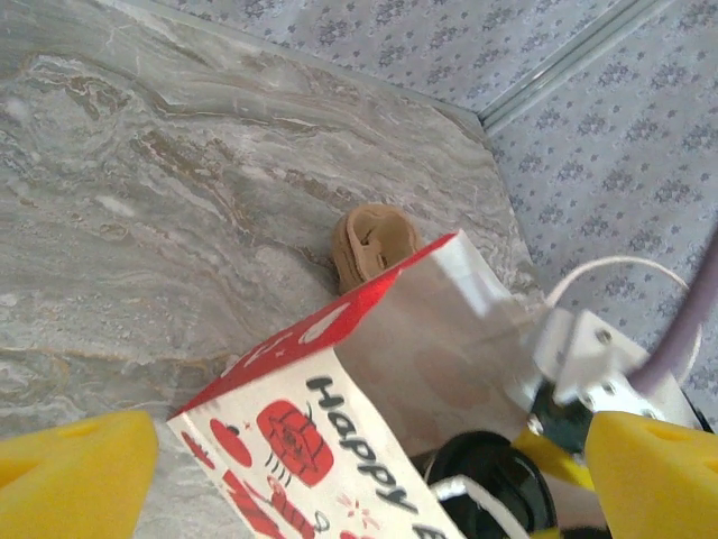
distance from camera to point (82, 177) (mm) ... 385
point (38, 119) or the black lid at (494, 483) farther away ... point (38, 119)
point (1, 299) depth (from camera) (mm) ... 319
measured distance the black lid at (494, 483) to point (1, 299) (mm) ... 358
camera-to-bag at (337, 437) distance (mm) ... 188
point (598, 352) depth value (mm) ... 161
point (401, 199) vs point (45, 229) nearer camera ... point (45, 229)
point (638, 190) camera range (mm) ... 735
